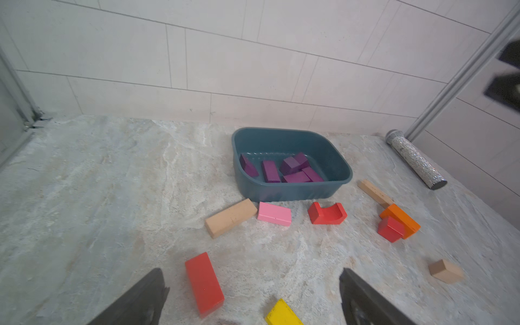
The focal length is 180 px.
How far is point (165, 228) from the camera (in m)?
0.266
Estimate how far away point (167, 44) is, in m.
0.394
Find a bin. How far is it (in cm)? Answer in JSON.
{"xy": [292, 192], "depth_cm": 32.9}
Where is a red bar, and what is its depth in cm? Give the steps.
Location: (204, 282)
Opposite edges: (192, 288), (217, 280)
Size in the image = sqrt((217 - 192)**2 + (288 - 280)**2) = 26 px
Physical size ~ 3.0 cm
Depth = focal length * physical size / size in the image = 180 * 3.0 / 26 = 20.8 cm
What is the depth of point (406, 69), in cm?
55.6
